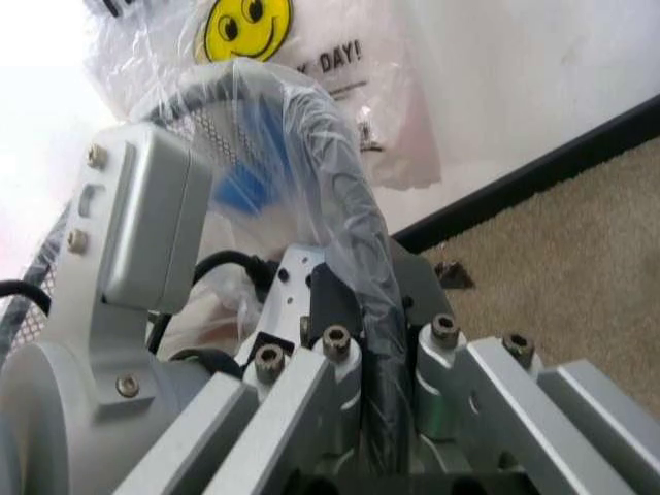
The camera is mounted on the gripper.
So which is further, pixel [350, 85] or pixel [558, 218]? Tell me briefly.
Depth comparison of pixel [350, 85] and pixel [558, 218]: the farther is pixel [558, 218].
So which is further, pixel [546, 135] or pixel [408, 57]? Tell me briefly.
Depth comparison of pixel [546, 135] and pixel [408, 57]: the farther is pixel [546, 135].
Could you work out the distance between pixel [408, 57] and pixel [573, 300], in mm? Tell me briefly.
The actual distance between pixel [408, 57] and pixel [573, 300] is close to 331 millimetres.
